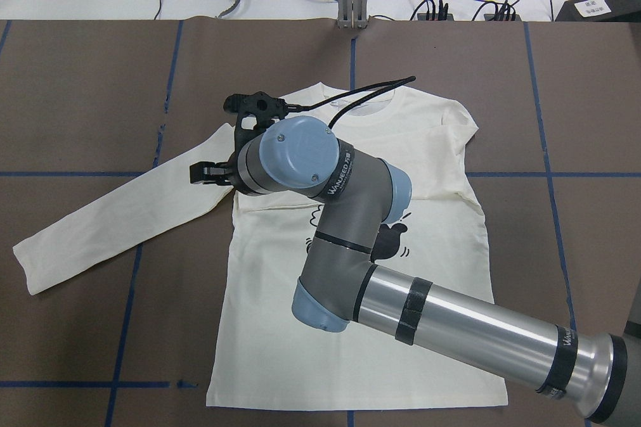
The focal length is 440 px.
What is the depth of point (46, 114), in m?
0.939
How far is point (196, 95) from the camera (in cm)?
96.3
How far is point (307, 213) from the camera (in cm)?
86.2
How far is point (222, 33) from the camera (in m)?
1.025
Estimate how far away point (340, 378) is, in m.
0.760
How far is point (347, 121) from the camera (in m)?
0.937
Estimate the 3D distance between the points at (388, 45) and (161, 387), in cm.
84.5
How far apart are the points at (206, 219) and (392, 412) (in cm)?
49.5
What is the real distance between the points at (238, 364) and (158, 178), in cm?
40.7
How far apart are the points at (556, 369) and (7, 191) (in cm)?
101.5
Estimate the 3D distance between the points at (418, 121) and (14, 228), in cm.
82.3
